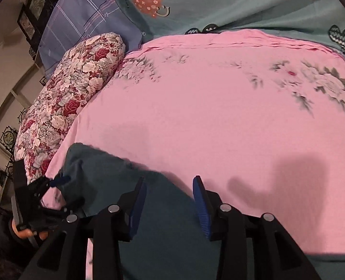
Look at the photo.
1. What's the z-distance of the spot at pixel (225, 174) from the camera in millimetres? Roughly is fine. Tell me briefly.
Somewhere near 186 mm.
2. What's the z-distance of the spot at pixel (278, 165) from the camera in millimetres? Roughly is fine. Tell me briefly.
Somewhere near 160 mm.
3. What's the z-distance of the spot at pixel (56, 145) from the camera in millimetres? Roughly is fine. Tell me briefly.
Somewhere near 431 mm.
